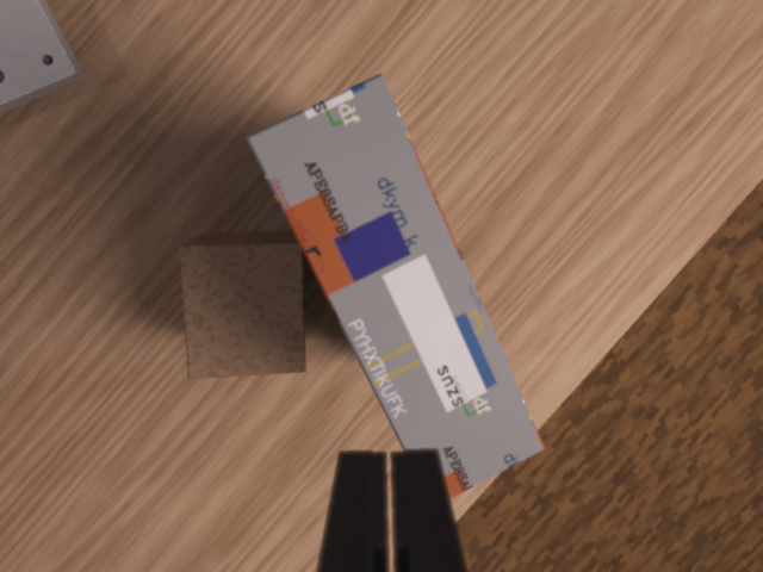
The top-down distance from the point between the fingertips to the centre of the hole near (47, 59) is 17.4 cm.
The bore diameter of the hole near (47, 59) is 0.5 cm.
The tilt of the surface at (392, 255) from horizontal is 0°.
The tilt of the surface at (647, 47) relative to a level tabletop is 0°.
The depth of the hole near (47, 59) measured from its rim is 0.9 cm.
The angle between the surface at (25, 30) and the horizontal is 0°.
